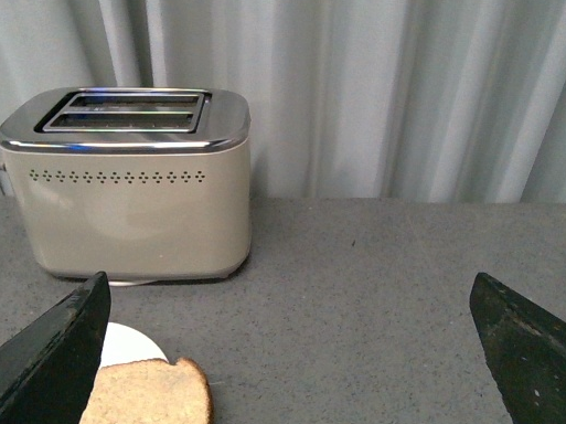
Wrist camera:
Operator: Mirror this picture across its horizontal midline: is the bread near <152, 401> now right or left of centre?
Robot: left
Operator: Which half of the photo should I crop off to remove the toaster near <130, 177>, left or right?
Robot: left
